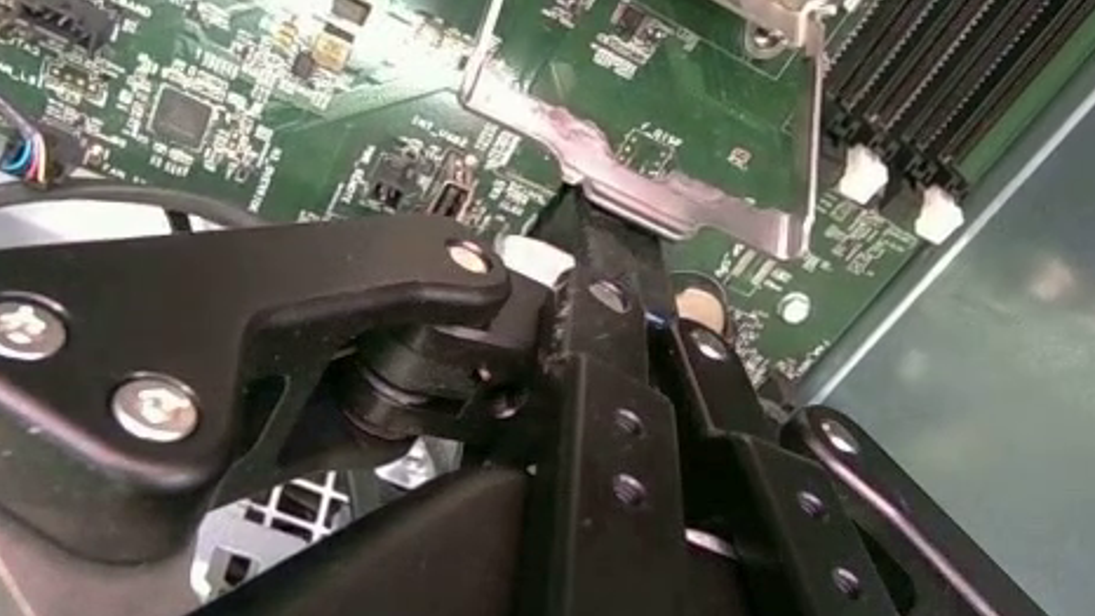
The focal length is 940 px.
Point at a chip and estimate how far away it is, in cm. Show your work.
Pixel: (179, 116)
Edges: (155, 108), (208, 129)
Size in pixels = √((208 - 155)² + (129 - 108)²) = 57 px
Physical size ≈ 1.2 cm
Depth = focal length × physical size / size in pixels = 940 × 1.2 / 57 = 19.8 cm
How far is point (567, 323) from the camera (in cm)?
11.6
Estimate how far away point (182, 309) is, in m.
0.081
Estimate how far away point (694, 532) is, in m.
0.095
